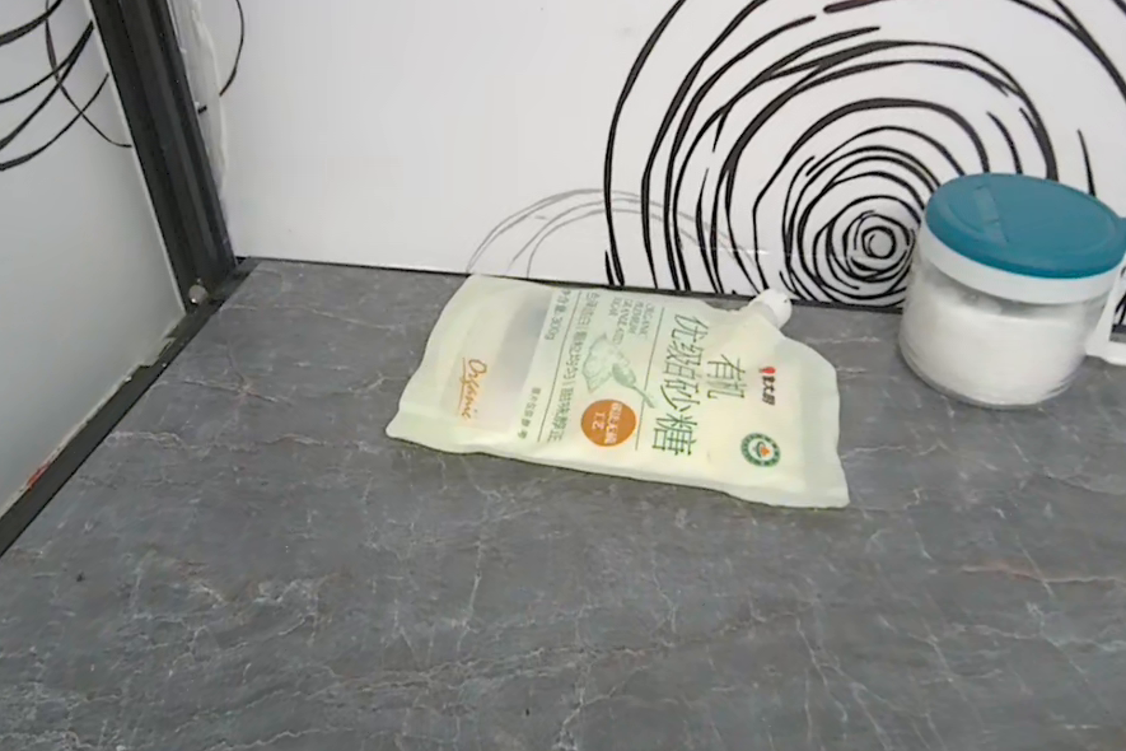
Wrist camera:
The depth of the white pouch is 16 in.
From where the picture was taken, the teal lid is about 15 in away.
